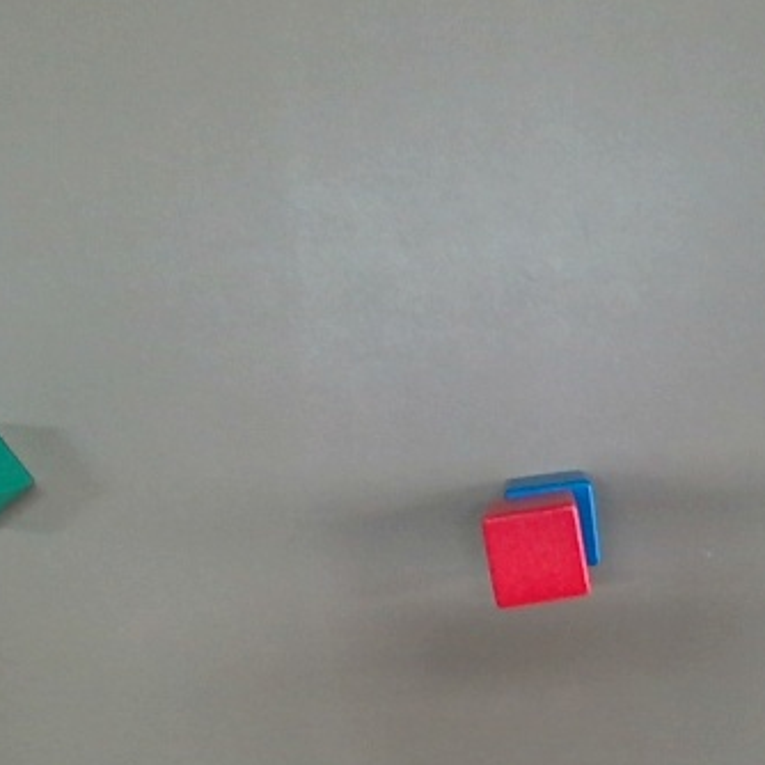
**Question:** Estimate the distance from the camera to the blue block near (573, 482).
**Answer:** 50.5 cm

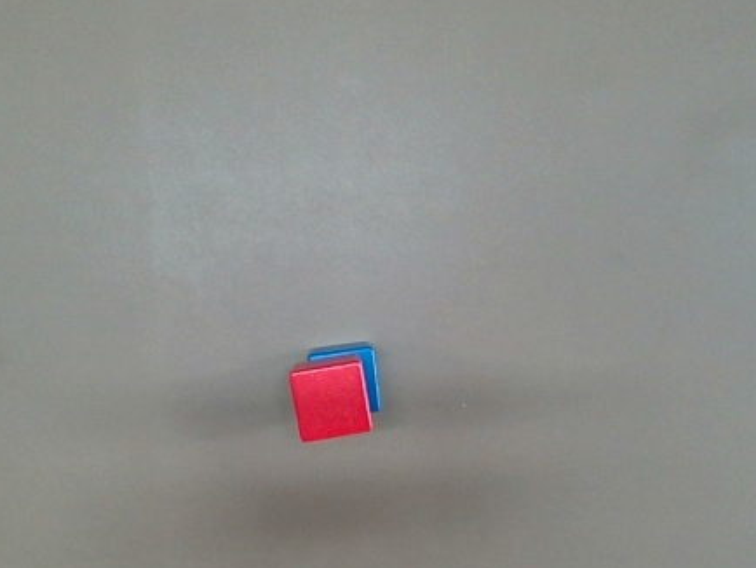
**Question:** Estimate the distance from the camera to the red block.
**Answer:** 45.0 cm

